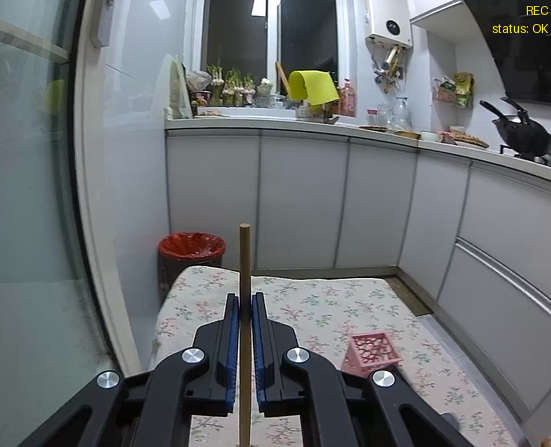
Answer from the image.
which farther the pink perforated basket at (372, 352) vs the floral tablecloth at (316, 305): The floral tablecloth
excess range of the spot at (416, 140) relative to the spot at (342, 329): 617 millimetres
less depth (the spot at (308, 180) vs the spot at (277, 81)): The spot at (308, 180)
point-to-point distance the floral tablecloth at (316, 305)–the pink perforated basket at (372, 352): 237 millimetres
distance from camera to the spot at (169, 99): 1040 millimetres
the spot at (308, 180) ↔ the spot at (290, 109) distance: 696 millimetres
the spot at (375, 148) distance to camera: 1187 millimetres
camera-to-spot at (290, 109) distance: 1632 millimetres
